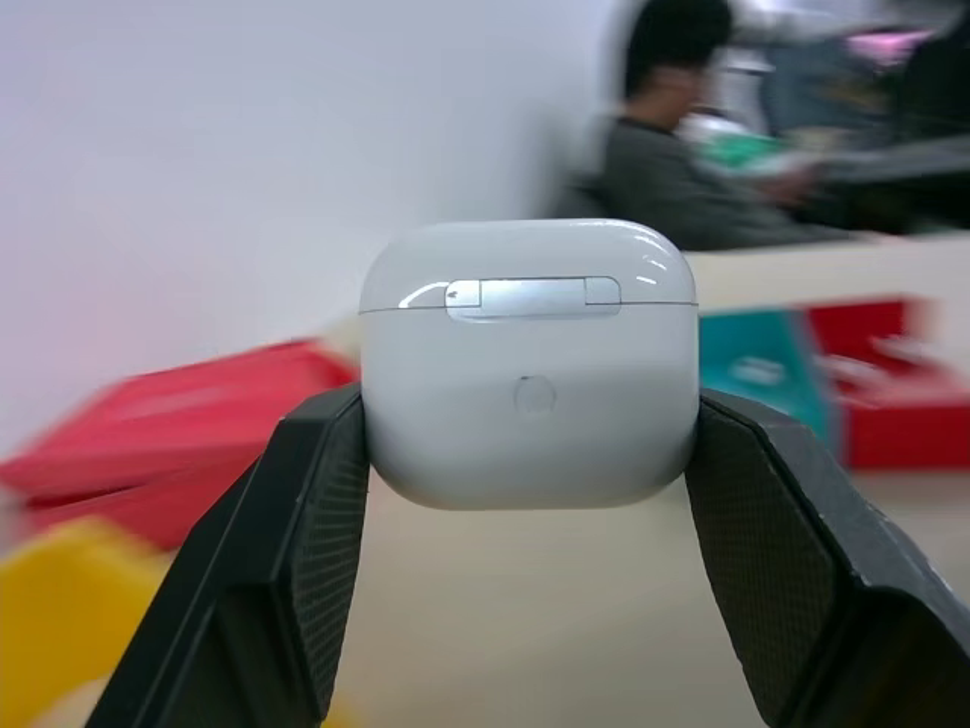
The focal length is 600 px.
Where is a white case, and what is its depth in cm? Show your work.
Location: (531, 348)
Endpoints: (361, 367), (697, 362)
Apparent size = √((697 - 361)² + (367 - 362)²) = 336 px
True size ≈ 5.1 cm
Distance from the camera = focal length × true size / apparent size = 600 × 5.1 / 336 = 9.1 cm
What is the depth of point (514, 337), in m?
0.087
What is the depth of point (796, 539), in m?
0.064
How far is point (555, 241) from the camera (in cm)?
8.9
